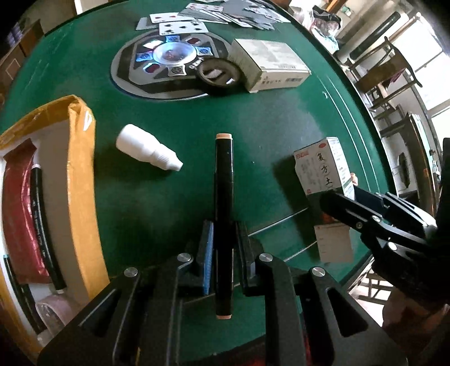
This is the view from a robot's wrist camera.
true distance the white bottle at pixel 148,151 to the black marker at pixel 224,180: 7.3 cm
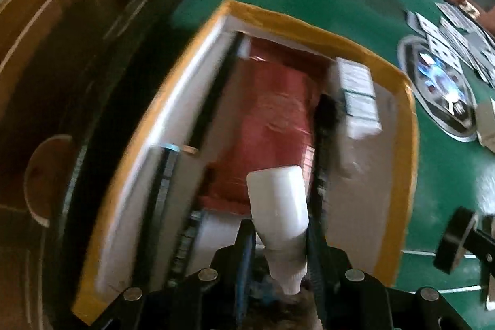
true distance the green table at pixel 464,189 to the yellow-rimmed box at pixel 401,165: 14.4 cm
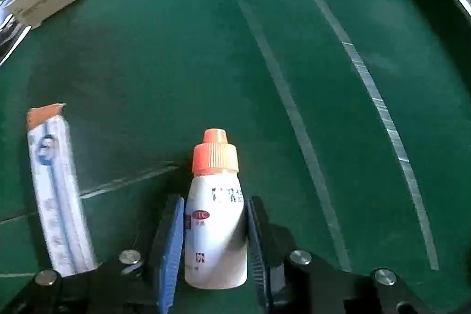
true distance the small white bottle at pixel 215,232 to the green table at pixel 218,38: 11.3 cm
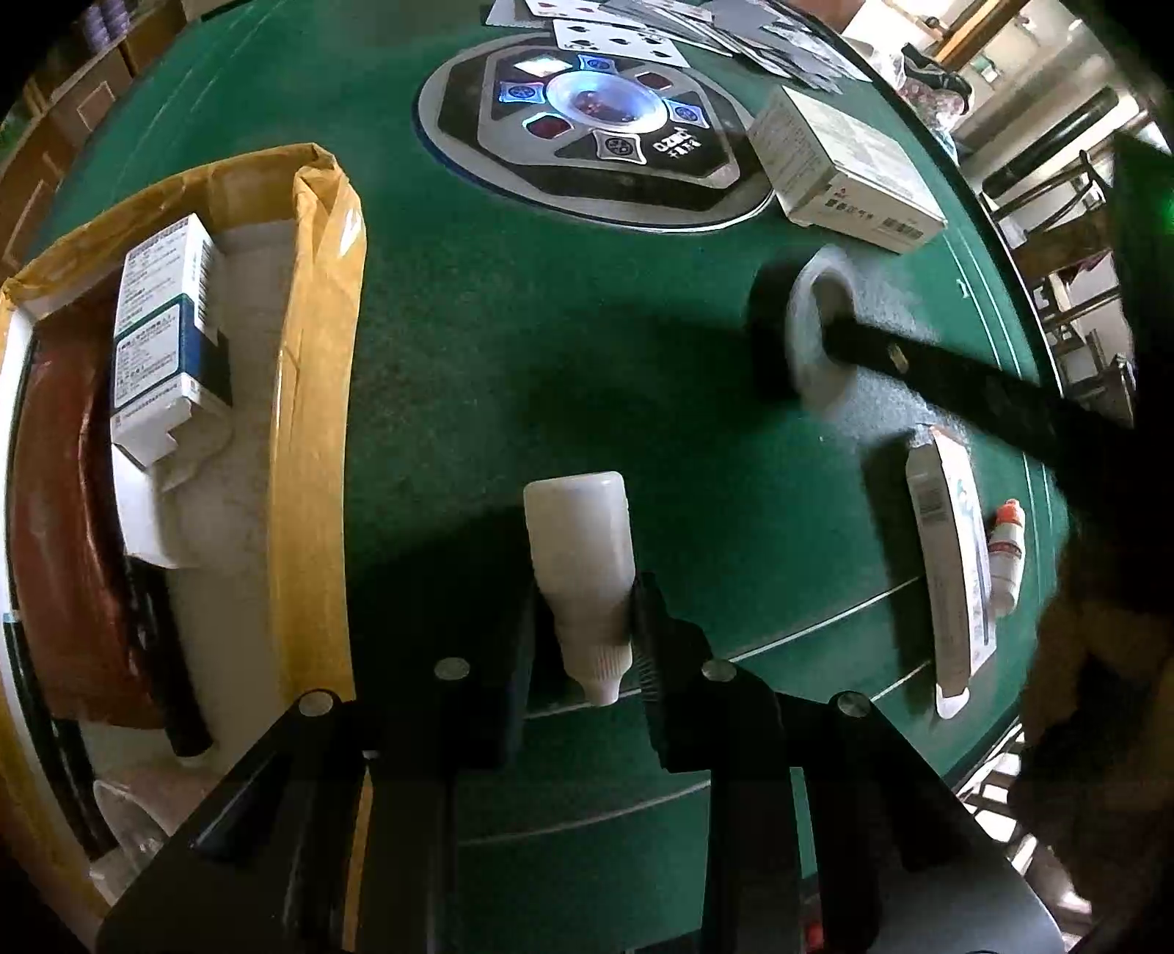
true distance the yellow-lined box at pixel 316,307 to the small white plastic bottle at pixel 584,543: 9.1 cm
